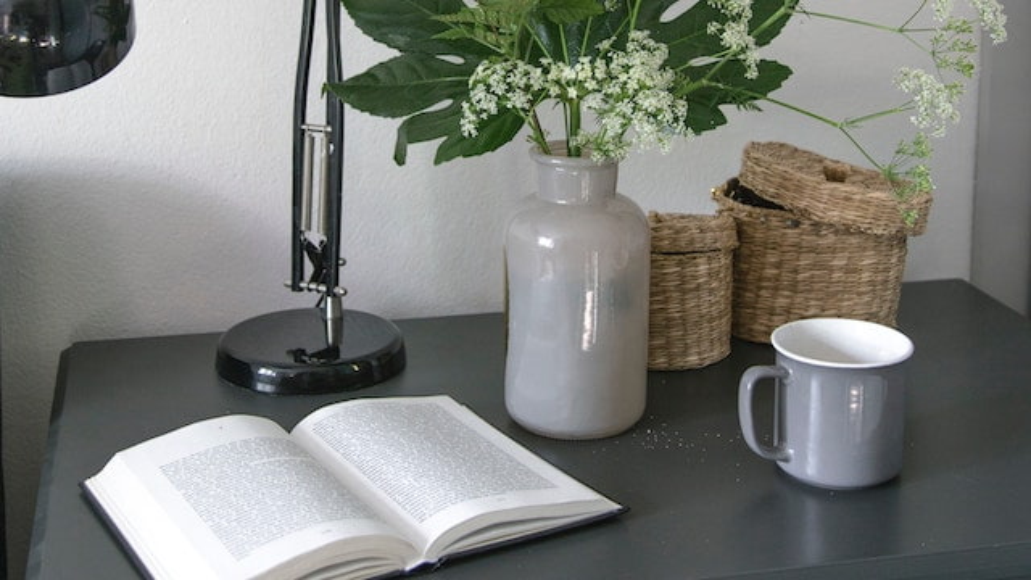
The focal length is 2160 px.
Whats the length of the basket lid at x=832, y=190
0.15 meters
In the real world, how wide is the wicker basket at x=814, y=239?
0.15 meters
Straight-line distance, the wicker basket at x=814, y=239 to the white ceramic mug at x=833, y=401?
0.26 meters
